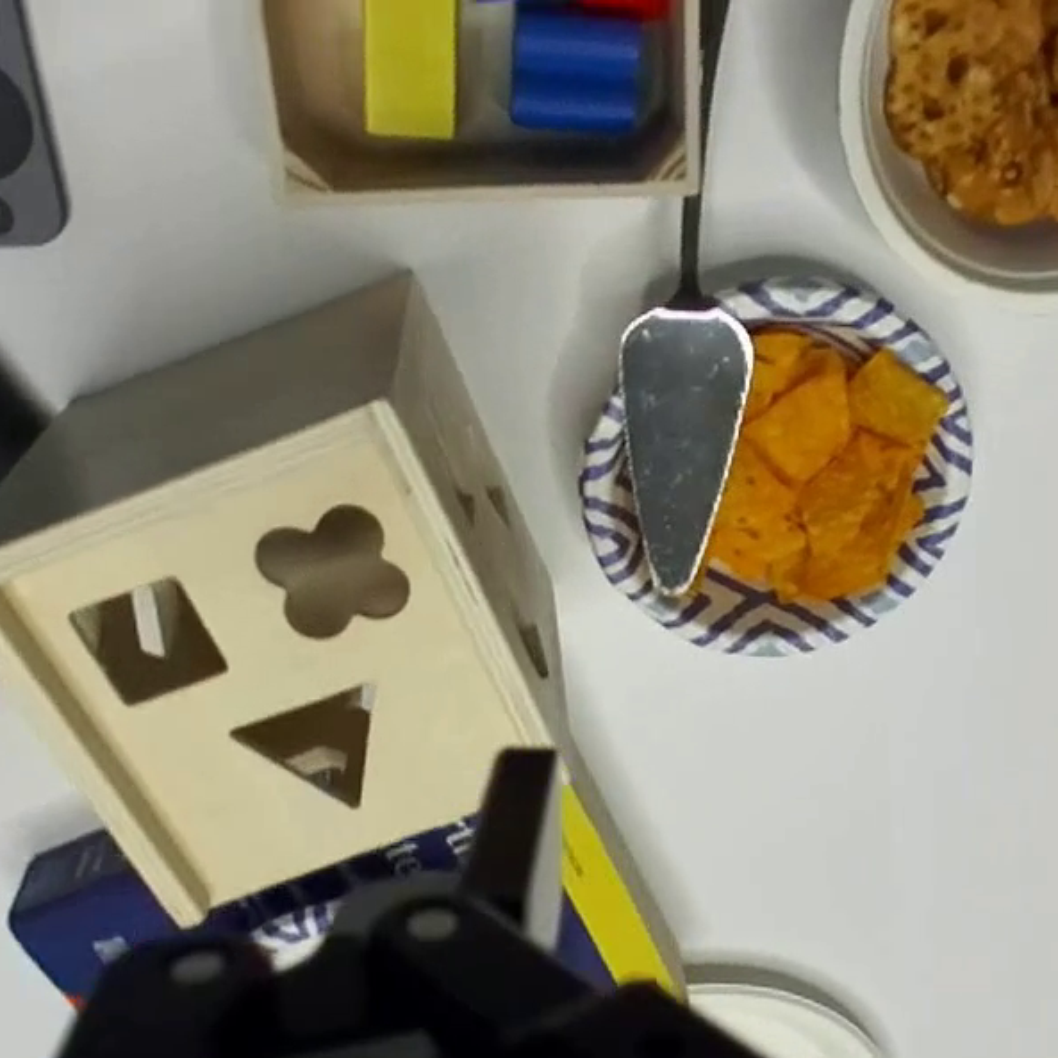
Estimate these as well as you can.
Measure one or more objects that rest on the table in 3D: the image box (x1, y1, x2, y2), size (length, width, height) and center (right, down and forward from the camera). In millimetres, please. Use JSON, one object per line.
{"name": "patterned paper bowl", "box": [580, 278, 972, 657], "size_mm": [147, 142, 35], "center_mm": [98, -21, 510]}

